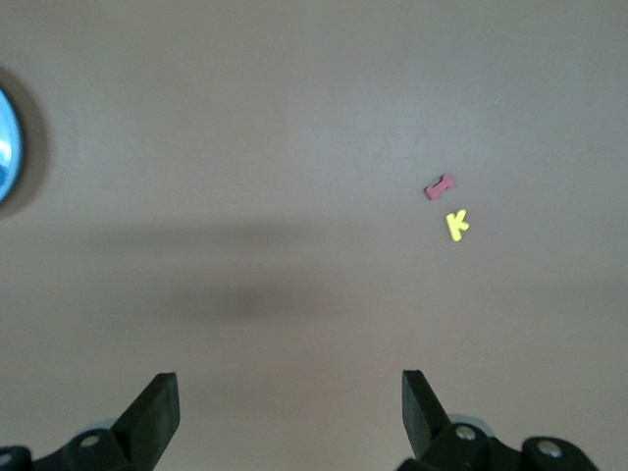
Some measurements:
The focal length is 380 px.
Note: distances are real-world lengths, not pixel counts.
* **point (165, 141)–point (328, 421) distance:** 40.4 cm
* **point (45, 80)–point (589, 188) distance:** 64.3 cm
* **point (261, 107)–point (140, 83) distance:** 14.2 cm
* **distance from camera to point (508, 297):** 46.0 cm
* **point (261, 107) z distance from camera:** 43.4 cm
